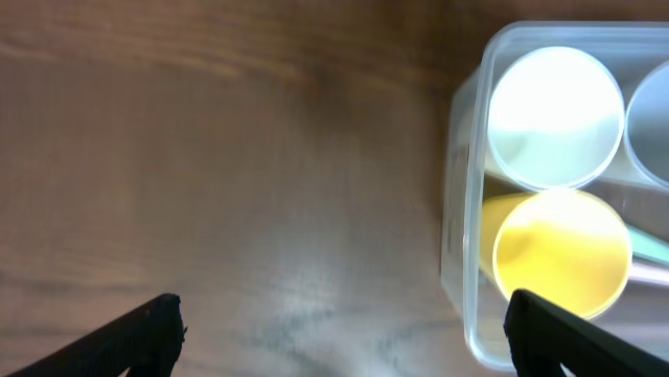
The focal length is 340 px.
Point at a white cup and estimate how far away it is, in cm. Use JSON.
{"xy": [553, 115], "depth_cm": 19.0}
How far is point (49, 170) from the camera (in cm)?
28.8
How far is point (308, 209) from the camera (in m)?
0.283
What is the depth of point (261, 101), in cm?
28.0
